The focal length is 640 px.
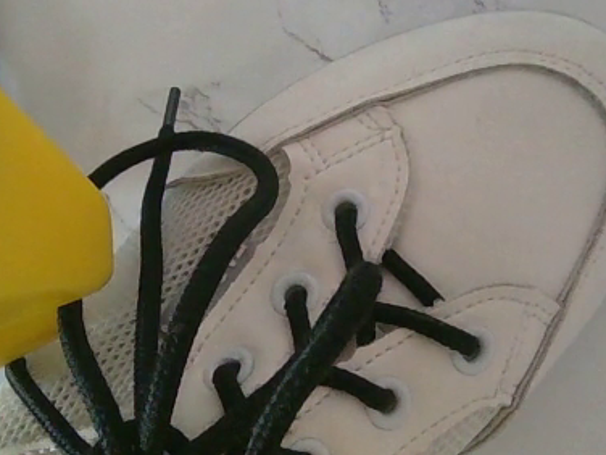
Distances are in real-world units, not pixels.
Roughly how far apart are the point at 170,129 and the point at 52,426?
92 mm

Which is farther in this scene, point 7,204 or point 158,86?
point 158,86

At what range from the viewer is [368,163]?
160mm

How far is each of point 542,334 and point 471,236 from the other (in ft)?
0.10

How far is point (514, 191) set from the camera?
17.1 centimetres

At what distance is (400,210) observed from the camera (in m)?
0.16

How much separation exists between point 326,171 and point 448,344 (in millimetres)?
51

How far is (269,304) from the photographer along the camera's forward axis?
0.461 feet

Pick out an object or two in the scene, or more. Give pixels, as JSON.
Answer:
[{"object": "black laces", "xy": [302, 334]}]

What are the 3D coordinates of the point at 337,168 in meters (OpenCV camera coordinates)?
(0.008, -0.014, 0.159)

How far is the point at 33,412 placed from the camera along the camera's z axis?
11.2cm

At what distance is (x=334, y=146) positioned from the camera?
0.528 ft

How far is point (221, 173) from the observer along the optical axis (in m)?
0.15

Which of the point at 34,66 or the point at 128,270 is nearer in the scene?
the point at 128,270

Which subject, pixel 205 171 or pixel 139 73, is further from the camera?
pixel 139 73

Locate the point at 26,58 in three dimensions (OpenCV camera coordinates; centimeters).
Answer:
(-7.9, -4.8, 17.8)

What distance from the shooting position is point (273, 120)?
16.2 centimetres

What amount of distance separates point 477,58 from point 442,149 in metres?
0.03
